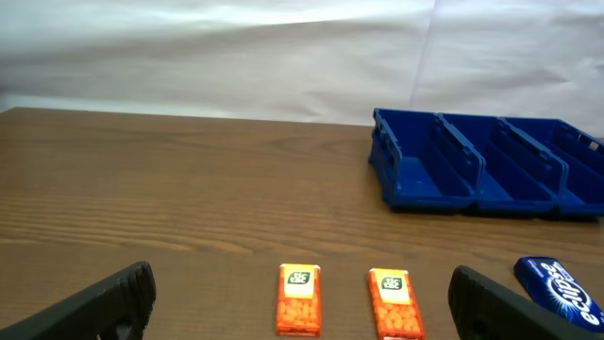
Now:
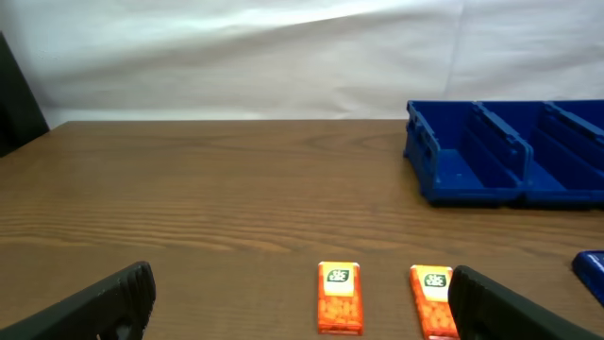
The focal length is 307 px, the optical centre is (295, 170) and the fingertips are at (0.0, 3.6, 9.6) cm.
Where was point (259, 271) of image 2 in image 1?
[218, 272]
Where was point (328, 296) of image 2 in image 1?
[287, 298]
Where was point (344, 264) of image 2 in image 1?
[306, 267]
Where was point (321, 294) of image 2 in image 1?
[281, 296]
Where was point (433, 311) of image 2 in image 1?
[388, 312]
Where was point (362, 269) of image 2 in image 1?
[323, 272]
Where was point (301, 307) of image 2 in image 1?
[260, 309]
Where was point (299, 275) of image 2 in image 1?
[260, 277]
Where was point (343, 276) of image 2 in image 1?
[304, 278]
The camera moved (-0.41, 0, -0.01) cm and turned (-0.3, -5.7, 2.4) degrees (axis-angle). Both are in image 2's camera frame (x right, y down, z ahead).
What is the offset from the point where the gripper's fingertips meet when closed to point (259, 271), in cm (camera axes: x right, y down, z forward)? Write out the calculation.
In image 1: (218, 272)
Lens distortion: small
Without the rotation = (218, 272) rotated by (0.3, 5.7, -2.4) degrees = (254, 271)
Shift in x = 254 − 259 = -5 px, too small to triangulate
Depth ≈ 30.4 cm
Right of the camera = (x − centre x) × depth ÷ focal length = (259 − 295) × 30.4 ÷ 307 = -3.6 cm
Down from the camera = (y − centre y) × depth ÷ focal length = (271 − 170) × 30.4 ÷ 307 = 10.0 cm
Offset = (right, down, depth) − fingertips = (-3.6, 10.0, 30.4) − (0.0, 3.6, 9.6) = (-3.6, 6.4, 20.8) cm
Between the fingers? no
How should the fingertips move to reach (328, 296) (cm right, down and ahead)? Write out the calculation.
In image 1: (287, 298)
Lens distortion: small
Without the rotation = (287, 298) rotated by (0.3, 5.7, -2.4) degrees = (323, 296)
Shift in x = 323 − 328 = -5 px, too small to triangulate
Depth ≈ 26.2 cm
Right of the camera = (x − centre x) × depth ÷ focal length = (328 − 295) × 26.2 ÷ 307 = 2.8 cm
Down from the camera = (y − centre y) × depth ÷ focal length = (296 − 170) × 26.2 ÷ 307 = 10.8 cm
Offset = (right, down, depth) − fingertips = (2.8, 10.8, 26.2) − (0.0, 3.6, 9.6) = (2.8, 7.2, 16.6) cm
Between the fingers? no
